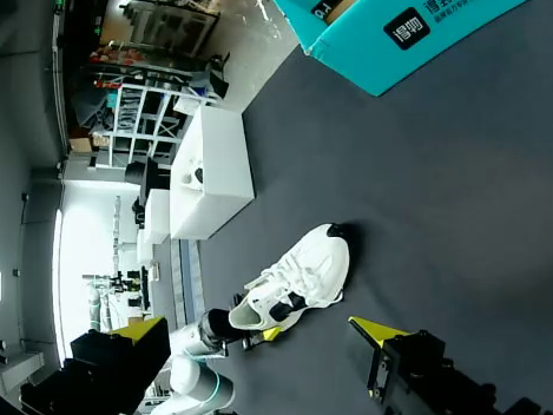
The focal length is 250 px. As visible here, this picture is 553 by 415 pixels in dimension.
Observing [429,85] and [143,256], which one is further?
[143,256]

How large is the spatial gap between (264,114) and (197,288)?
76.5 cm

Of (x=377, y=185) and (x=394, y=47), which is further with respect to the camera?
(x=377, y=185)

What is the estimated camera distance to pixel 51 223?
10.535 feet

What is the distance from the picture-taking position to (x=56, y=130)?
3.030 meters

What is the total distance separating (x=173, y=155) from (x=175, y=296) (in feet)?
12.757

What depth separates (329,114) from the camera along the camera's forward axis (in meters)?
0.446

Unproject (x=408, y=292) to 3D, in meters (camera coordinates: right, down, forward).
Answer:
(0.184, 0.112, 0.292)

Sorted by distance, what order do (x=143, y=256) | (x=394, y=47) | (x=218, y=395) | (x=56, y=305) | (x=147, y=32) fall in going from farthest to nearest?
1. (x=147, y=32)
2. (x=56, y=305)
3. (x=143, y=256)
4. (x=218, y=395)
5. (x=394, y=47)

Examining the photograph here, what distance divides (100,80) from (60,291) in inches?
143.44

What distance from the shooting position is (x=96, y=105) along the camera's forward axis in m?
2.511

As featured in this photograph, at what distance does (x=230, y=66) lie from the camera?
2.994 meters

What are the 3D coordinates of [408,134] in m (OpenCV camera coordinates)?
(0.192, -0.108, 0.314)

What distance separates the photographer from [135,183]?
4.192m

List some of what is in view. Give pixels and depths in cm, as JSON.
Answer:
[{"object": "sneaker", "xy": [294, 283], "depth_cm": 37.7}]

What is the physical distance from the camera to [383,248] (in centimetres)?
33.6

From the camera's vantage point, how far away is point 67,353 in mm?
2633

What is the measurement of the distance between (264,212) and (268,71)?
208.6cm
